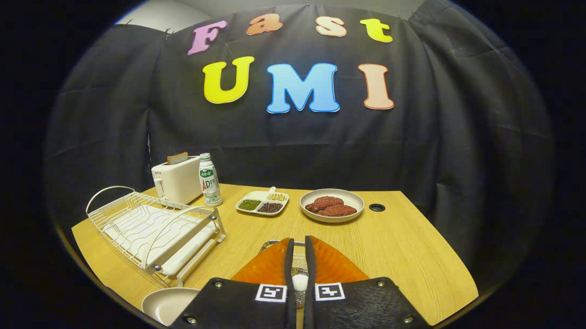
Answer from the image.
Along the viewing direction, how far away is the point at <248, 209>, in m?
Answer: 0.513 meters.
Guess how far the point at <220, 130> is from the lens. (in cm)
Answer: 82.6 centimeters.
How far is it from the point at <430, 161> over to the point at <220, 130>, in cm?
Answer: 107.4 centimeters.
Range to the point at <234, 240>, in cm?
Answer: 36.3 centimeters.
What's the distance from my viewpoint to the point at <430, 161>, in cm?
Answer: 67.7 centimeters.
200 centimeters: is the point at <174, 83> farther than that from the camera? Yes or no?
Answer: No.
